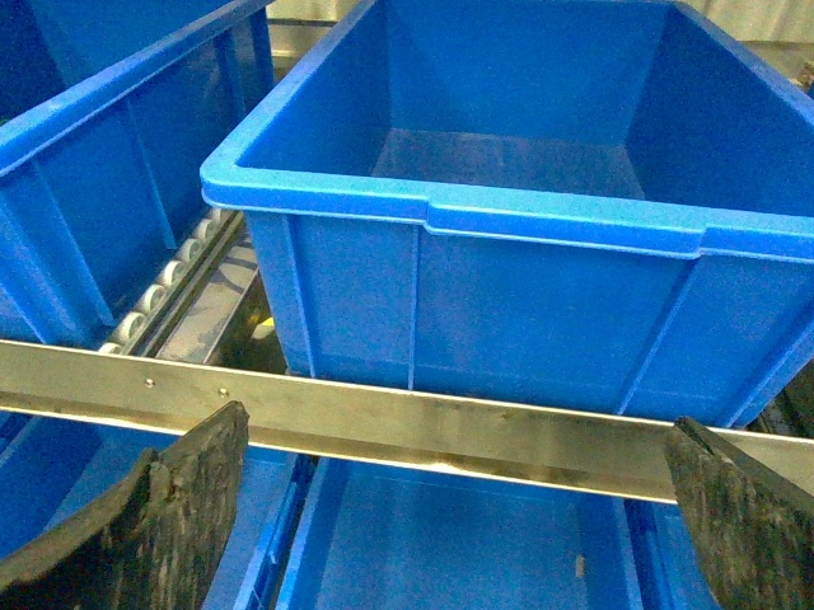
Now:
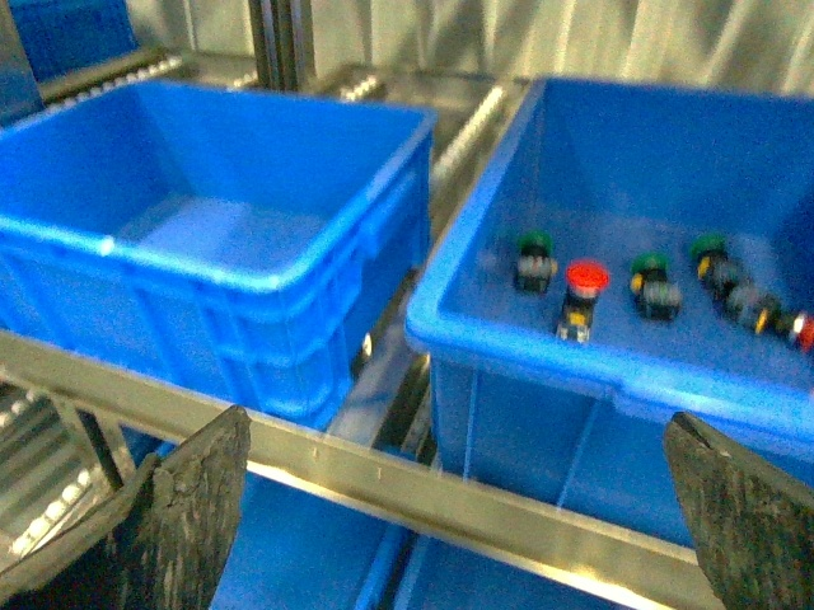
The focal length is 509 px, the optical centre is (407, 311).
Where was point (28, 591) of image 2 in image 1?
on the gripper
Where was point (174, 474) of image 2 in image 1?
on the gripper
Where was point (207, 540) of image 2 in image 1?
on the gripper
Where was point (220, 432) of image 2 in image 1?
on the gripper
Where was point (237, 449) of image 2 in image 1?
on the gripper
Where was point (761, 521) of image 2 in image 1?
on the gripper
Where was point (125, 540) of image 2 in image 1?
on the gripper
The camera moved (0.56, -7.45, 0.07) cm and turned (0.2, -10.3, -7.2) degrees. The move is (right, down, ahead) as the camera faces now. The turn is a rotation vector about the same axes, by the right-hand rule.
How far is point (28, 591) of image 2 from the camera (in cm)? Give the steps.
Same point in image 1: it moves with the camera, so can't triangulate
Depth by eye ≈ 5.6 cm
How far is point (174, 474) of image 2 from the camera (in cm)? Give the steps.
Same point in image 1: it moves with the camera, so can't triangulate
Depth by eye ≈ 7.7 cm
